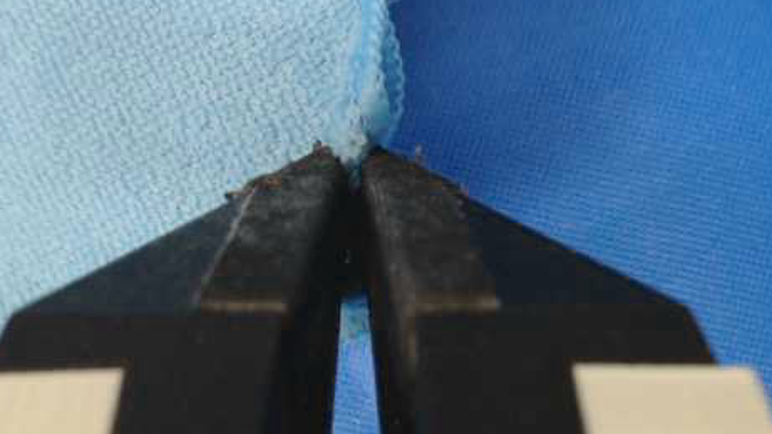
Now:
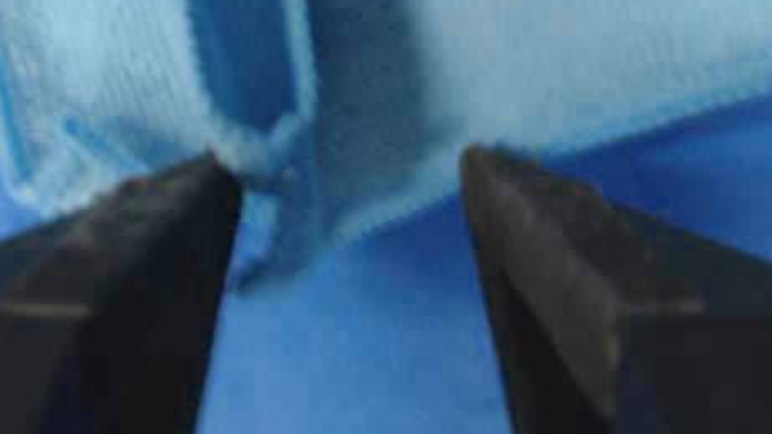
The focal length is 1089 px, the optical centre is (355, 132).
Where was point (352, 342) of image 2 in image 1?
out of view
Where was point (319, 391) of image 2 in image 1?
out of view
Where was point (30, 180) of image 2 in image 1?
out of view
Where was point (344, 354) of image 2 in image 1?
out of view
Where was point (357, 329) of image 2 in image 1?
out of view
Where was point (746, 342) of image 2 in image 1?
on the gripper
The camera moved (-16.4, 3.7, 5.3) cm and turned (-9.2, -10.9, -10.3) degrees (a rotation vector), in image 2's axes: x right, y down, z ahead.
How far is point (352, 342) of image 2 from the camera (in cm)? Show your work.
Same point in image 1: out of view, so can't triangulate
Depth: about 18.0 cm
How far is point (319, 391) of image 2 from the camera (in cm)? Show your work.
Same point in image 1: out of view, so can't triangulate
Depth: about 18.0 cm
